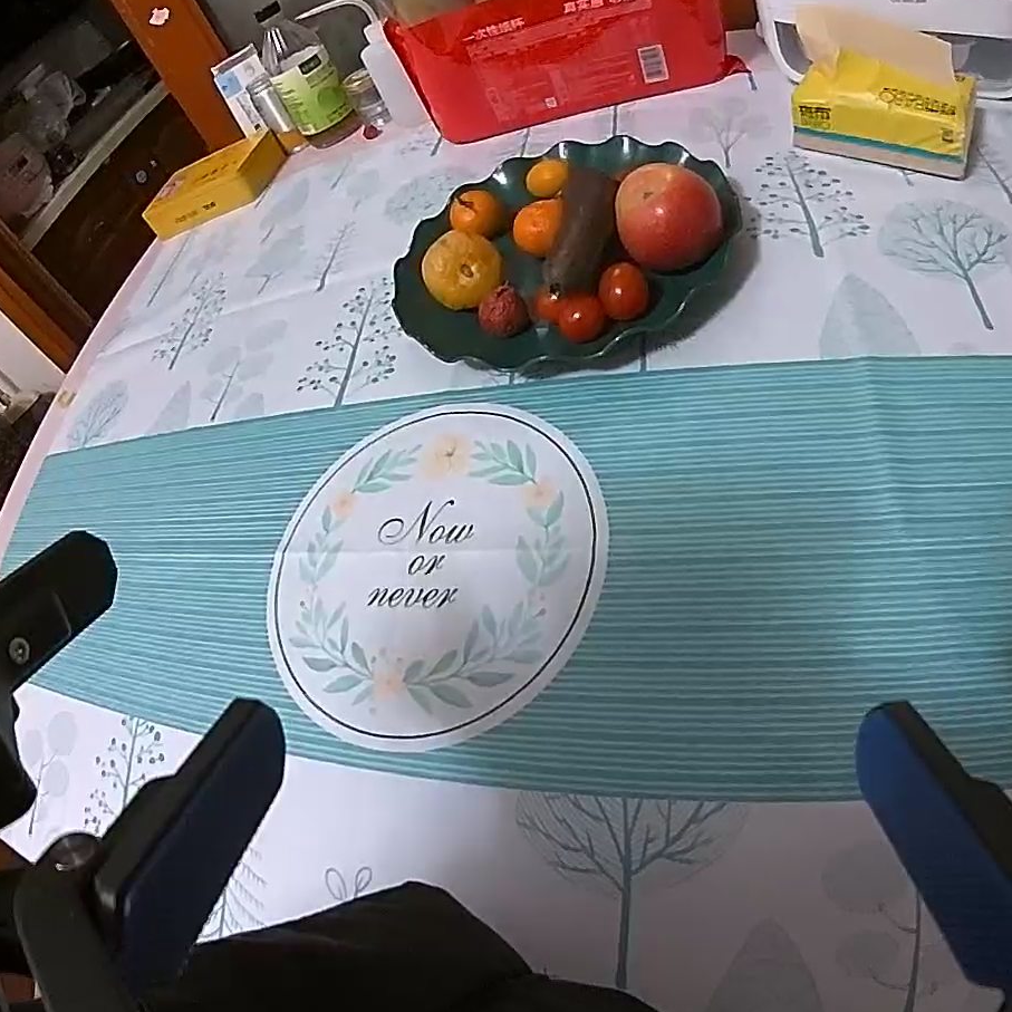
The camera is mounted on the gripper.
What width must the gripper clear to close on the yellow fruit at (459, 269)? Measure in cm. 4.9
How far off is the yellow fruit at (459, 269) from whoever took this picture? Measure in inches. 16.1
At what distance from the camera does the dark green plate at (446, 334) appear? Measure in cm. 41.7
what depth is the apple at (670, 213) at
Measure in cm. 36.7
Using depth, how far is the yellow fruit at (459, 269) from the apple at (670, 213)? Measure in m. 0.136
